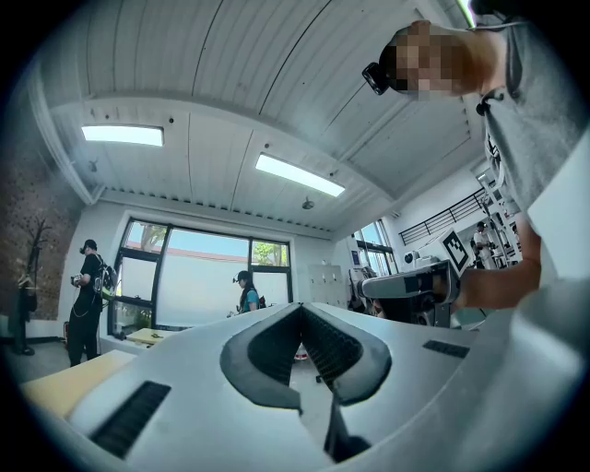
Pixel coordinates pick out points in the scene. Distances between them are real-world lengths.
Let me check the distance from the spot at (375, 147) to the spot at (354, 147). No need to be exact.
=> Roughly 35 centimeters
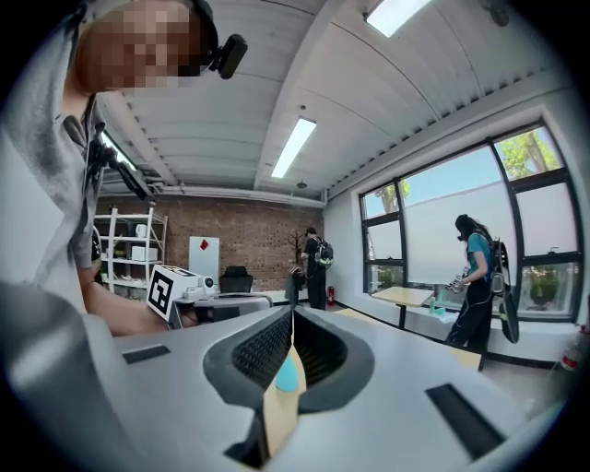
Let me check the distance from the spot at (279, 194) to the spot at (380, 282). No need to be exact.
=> Roughly 275 centimeters
